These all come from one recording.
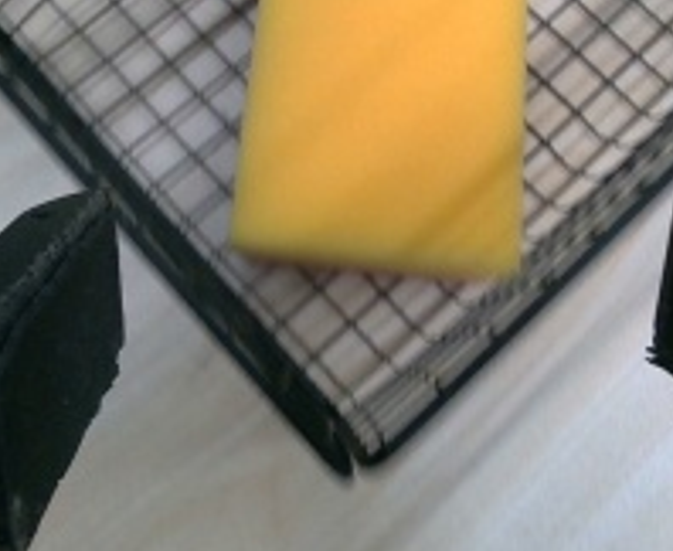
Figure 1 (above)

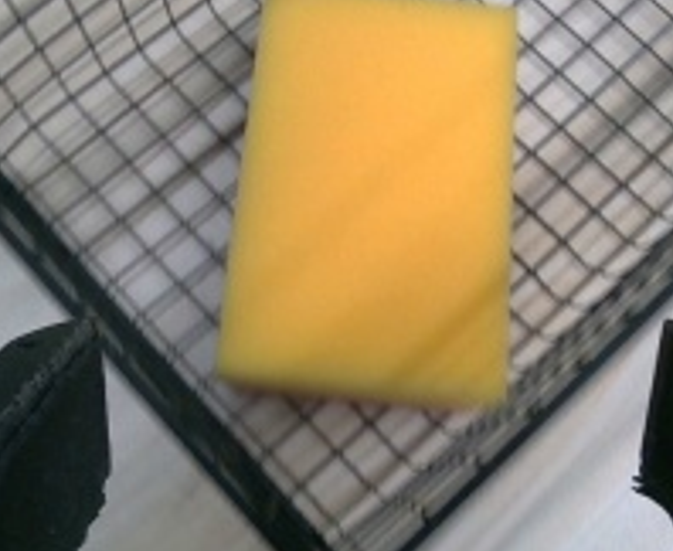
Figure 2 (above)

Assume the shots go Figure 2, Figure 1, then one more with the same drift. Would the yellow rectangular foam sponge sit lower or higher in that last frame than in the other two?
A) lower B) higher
B) higher
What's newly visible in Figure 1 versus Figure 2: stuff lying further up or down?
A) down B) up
A) down
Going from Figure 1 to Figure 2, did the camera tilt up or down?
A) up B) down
A) up
